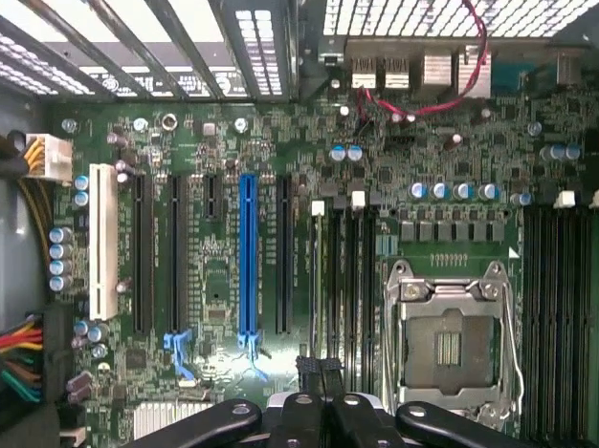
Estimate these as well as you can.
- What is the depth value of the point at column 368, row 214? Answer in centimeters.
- ~20.9 cm
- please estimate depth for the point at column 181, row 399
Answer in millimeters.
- ~220 mm
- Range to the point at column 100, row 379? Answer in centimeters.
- ~22.0 cm
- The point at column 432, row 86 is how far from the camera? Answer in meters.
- ~0.196 m
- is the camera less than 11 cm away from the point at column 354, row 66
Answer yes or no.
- no
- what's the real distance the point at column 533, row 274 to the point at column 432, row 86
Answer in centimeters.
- ~12.4 cm
